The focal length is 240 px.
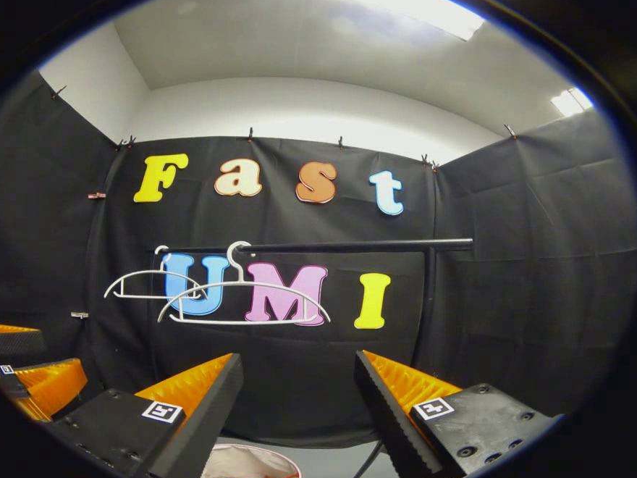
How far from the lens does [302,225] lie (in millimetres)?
1052

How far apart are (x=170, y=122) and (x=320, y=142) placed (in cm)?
106.0

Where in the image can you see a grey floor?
(330,470)

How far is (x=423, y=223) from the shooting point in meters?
1.196

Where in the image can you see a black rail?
[337,245]

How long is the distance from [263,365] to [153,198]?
3.433 feet

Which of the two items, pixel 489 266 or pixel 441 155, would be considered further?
pixel 441 155

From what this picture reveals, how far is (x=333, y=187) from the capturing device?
113.7 cm

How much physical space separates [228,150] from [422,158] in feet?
4.041

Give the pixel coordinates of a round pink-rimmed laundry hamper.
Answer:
(247, 466)

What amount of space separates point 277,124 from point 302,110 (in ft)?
0.841

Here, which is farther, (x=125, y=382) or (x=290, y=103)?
(x=290, y=103)

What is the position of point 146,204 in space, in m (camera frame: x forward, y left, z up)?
(0.912, 0.851, 0.212)

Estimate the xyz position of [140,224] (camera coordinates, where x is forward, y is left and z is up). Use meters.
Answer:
(0.888, 0.865, 0.098)

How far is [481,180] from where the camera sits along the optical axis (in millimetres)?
996

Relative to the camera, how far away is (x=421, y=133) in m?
1.636

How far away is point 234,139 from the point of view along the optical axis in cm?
110.0

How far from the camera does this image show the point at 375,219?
1.135m

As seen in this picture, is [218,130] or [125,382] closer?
[125,382]

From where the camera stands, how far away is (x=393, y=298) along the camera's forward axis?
3.398 feet
